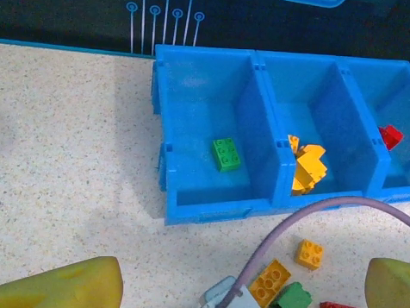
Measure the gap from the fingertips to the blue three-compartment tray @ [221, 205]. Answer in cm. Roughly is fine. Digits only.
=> 35
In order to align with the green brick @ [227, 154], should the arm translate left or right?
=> left
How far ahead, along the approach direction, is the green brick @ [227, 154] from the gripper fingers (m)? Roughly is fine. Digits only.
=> 0.39
